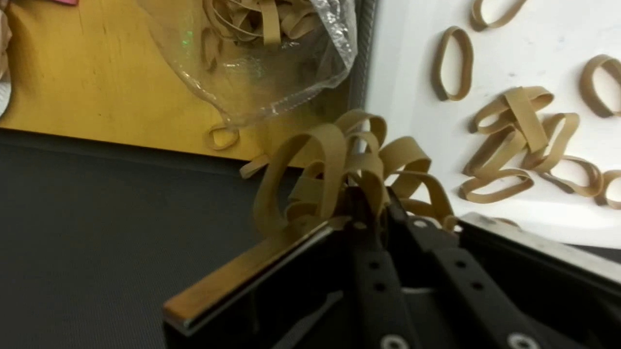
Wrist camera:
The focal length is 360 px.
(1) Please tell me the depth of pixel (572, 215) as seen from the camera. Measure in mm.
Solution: 333 mm
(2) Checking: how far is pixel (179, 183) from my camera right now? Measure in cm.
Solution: 51.2 cm
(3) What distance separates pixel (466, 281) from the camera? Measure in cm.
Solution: 8.7 cm
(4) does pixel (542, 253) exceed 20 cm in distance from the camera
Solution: no
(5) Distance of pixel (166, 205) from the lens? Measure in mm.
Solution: 480 mm
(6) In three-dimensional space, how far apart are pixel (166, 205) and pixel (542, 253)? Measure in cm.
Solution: 45.8 cm
